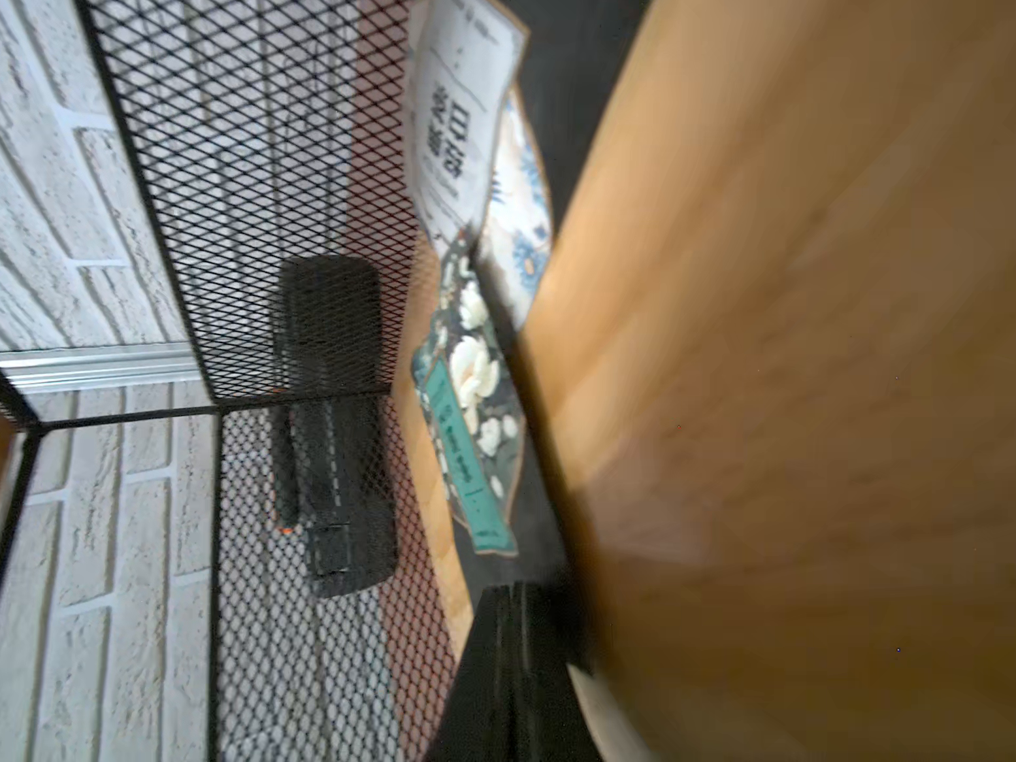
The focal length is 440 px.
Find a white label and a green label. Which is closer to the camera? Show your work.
White label: pixel (471, 41), depth ≈ 8.1 cm
Green label: pixel (489, 529), depth ≈ 10.8 cm
Comparison: 8.1 < 10.8
Closer to the camera: white label
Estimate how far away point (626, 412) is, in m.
0.068
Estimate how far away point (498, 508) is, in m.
0.102
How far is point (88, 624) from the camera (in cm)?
42.8
